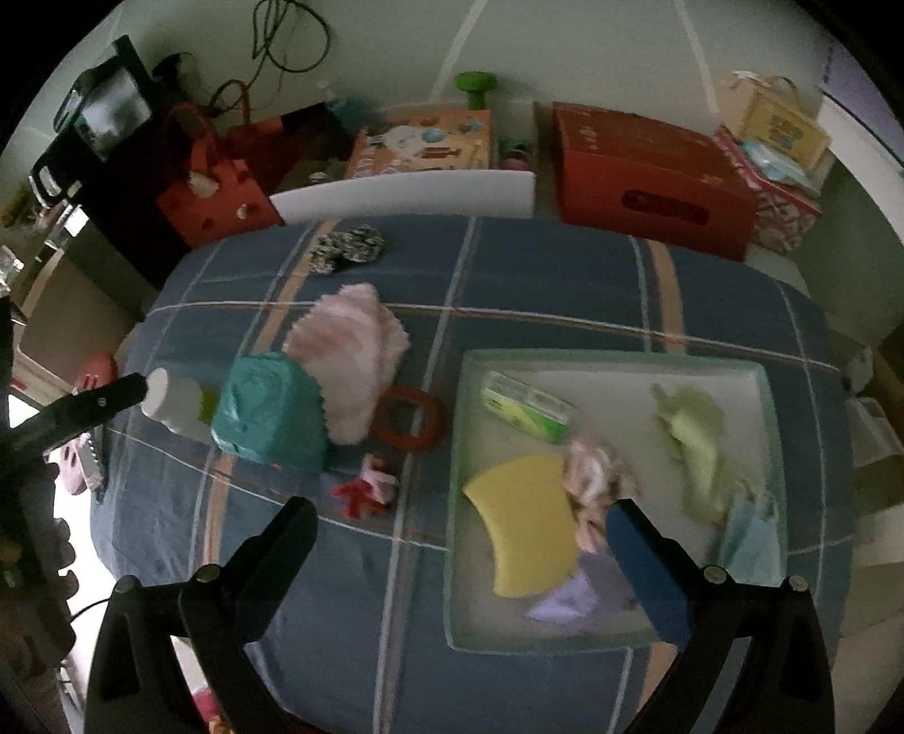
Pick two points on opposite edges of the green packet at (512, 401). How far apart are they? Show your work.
Actual size ≈ 6.7 cm
Edge pixels: (481, 387), (568, 426)
Size in the image = sqrt((568 - 481)^2 + (426 - 387)^2) = 95 px
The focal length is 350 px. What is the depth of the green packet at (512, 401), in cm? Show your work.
Depth = focal length * actual size / size in the image = 350 * 6.7 / 95 = 24.7 cm
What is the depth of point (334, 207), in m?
0.445
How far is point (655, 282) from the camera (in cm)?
32.5
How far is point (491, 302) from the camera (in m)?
0.335
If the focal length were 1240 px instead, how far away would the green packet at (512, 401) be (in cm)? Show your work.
Depth = focal length * actual size / size in the image = 1240 * 6.7 / 95 = 87.5 cm
